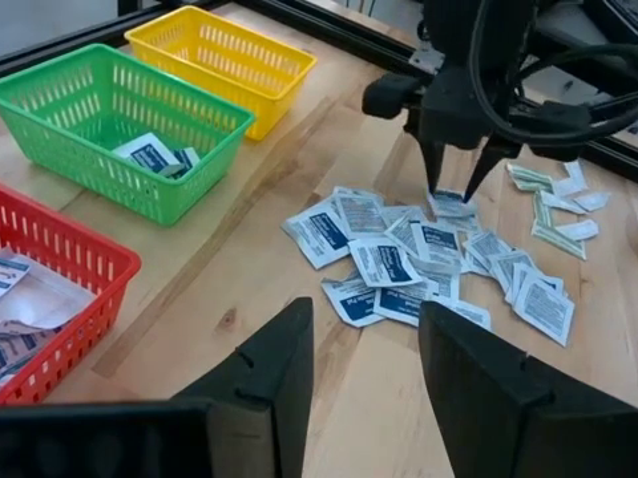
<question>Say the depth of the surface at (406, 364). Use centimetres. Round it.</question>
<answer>The surface at (406, 364) sits about 29 centimetres away.</answer>
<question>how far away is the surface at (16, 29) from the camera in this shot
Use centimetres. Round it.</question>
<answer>Its depth is about 201 centimetres.</answer>
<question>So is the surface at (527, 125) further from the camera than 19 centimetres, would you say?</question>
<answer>Yes.</answer>
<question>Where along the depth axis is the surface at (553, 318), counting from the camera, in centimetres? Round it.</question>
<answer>Its depth is about 35 centimetres.</answer>
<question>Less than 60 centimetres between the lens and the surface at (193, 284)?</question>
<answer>Yes.</answer>
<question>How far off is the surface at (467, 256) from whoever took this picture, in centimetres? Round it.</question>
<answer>Its depth is about 38 centimetres.</answer>
